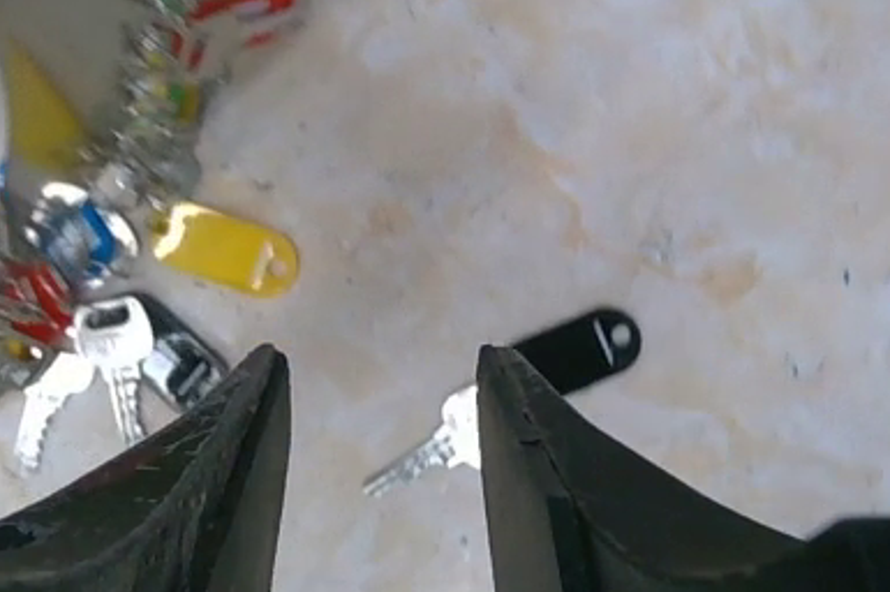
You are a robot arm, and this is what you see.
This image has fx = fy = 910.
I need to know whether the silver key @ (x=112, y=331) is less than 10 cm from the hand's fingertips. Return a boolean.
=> false
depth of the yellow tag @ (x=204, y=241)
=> ~29.0 cm
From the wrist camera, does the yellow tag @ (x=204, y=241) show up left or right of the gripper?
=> left
